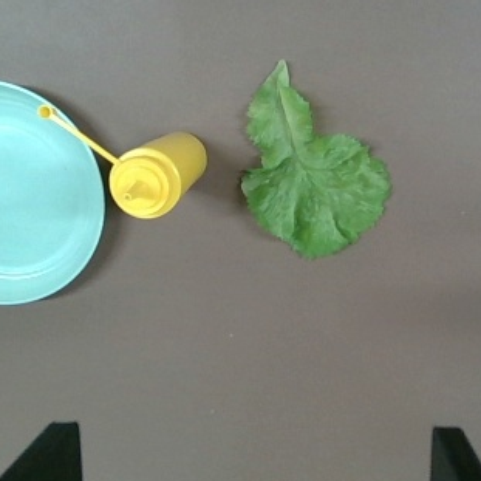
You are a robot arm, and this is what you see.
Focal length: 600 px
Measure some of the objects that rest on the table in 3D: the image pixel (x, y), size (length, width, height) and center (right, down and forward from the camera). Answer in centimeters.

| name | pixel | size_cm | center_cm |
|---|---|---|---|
| yellow squeeze bottle | [149, 180] | [10.3, 4.6, 15.4] | [-7.2, -7.7, 45.9] |
| green lettuce leaf | [314, 192] | [15.3, 10.8, 2.1] | [5.3, -5.9, 51.9] |

